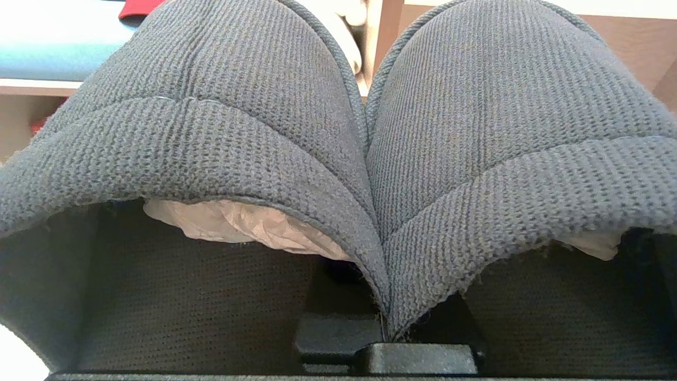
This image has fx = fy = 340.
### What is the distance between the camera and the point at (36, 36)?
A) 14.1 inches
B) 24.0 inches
B

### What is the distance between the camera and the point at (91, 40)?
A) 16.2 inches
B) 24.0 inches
B

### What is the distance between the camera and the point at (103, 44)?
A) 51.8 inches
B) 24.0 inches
B

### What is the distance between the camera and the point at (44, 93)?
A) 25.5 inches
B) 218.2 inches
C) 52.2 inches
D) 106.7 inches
A

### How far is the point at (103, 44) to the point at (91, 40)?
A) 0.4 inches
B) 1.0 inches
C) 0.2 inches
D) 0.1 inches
B

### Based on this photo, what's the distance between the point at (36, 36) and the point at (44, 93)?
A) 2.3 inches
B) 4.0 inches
B

